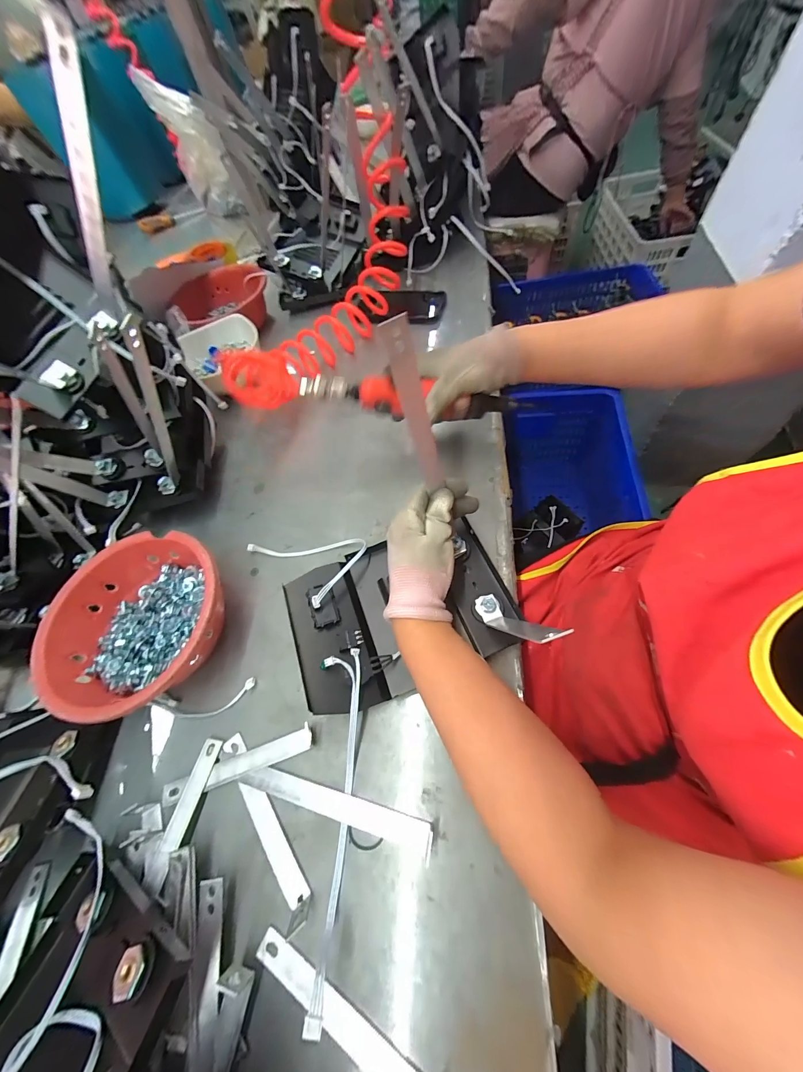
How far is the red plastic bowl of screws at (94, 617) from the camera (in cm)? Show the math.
Edge pixels: (36, 629), (223, 629)
Actual span ≈ 18.9 cm
Apparent span = 223 - 36 = 187 px
Focal length ≈ 340 px
Distance = focal length * actual span / apparent span = 340 * 18.9 / 187 = 34.4 cm
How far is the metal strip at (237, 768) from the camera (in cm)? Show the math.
Edge pixels: (163, 790), (311, 731)
Actual span ≈ 14.3 cm
Apparent span = sqrt((311 - 163)^2 + (790 - 731)^2) = 159 px
Distance = focal length * actual span / apparent span = 340 * 14.3 / 159 = 30.6 cm
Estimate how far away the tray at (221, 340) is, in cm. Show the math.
Edge pixels: (185, 360), (257, 329)
Actual span ≈ 13.3 cm
Apparent span = sqrt((257 - 185)^2 + (360 - 329)^2) = 78 px
Distance = focal length * actual span / apparent span = 340 * 13.3 / 78 = 58.0 cm
